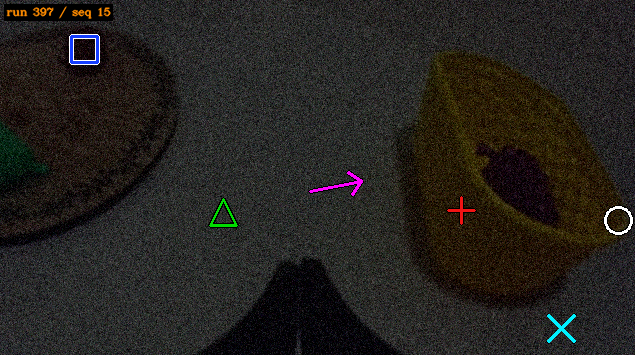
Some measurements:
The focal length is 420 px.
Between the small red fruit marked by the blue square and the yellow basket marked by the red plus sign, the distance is 37.8 centimetres.
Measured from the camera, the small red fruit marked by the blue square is 36.5 centimetres away.
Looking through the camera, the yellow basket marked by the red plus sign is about 27.7 centimetres away.
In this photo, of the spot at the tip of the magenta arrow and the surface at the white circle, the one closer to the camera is the surface at the white circle.
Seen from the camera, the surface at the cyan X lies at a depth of 31.8 centimetres.
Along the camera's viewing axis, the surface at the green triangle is 31.8 centimetres out.
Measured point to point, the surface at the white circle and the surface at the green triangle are 32.3 centimetres apart.
